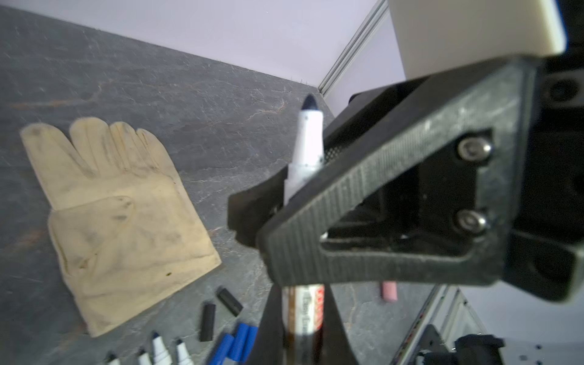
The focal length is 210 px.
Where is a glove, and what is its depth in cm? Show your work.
Pixel: (130, 240)
Edge pixels: (70, 126), (157, 301)
Span in pixels = √((157 - 70)² + (301 - 126)²) = 195 px
True span ≈ 23.7 cm
Distance = focal length · true span / span in pixels = 210 · 23.7 / 195 = 25.5 cm
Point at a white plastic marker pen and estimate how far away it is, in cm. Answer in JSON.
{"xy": [303, 299], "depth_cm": 6.0}
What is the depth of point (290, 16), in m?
0.548
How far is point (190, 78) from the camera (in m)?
0.441
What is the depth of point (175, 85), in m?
0.408
